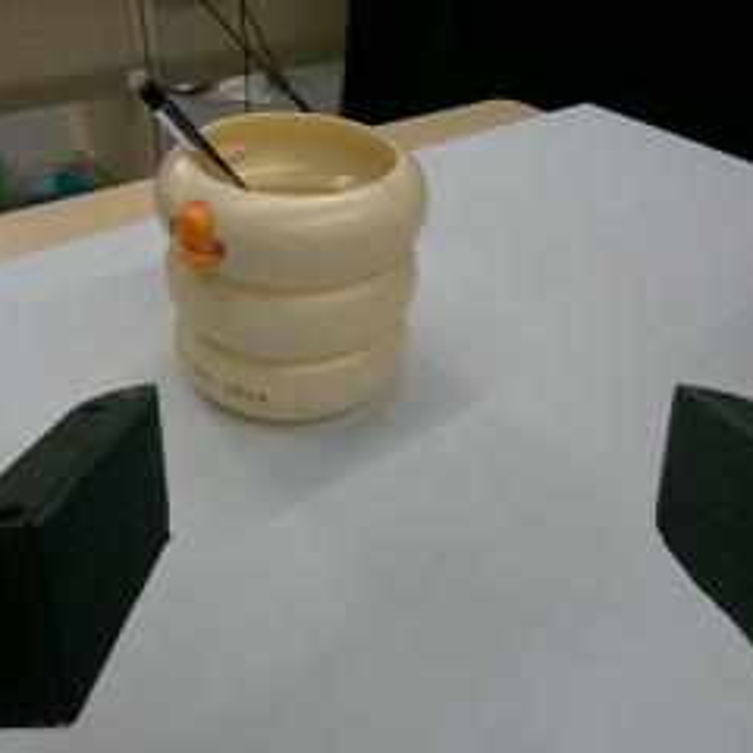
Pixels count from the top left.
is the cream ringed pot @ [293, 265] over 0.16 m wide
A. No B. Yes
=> A
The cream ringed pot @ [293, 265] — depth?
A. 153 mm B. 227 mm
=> B
